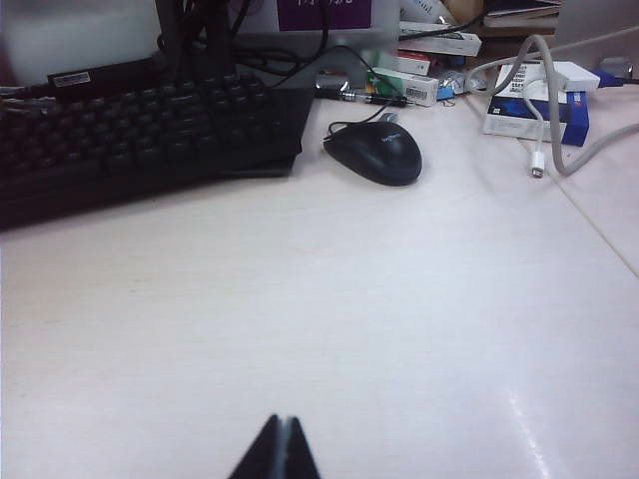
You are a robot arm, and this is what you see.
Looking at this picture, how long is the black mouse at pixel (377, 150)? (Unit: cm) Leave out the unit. 8.8
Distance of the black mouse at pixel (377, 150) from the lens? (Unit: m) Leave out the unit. 0.400
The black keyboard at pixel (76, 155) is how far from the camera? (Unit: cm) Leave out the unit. 37.8
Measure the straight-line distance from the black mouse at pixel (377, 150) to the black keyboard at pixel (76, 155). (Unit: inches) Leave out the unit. 10.0
